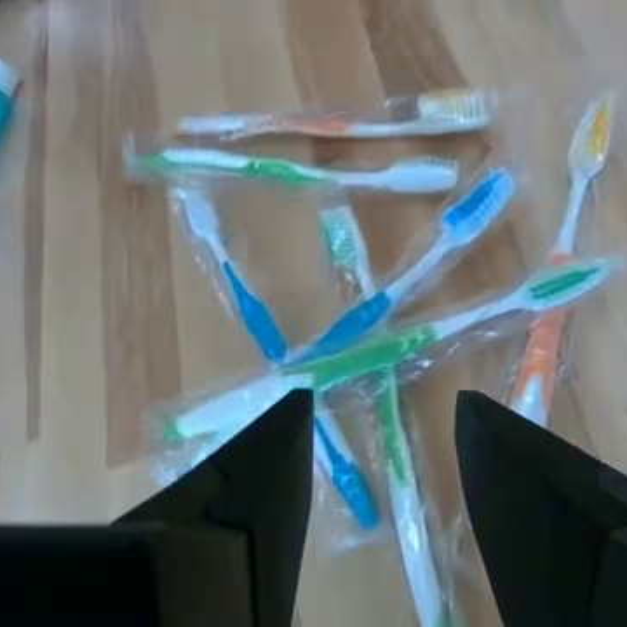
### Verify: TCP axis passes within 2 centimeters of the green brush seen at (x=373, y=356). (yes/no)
no

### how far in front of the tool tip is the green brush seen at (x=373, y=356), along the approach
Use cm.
11.0 centimeters

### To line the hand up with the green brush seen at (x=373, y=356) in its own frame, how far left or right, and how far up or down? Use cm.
right by 0.6 centimeters; down by 3.9 centimeters

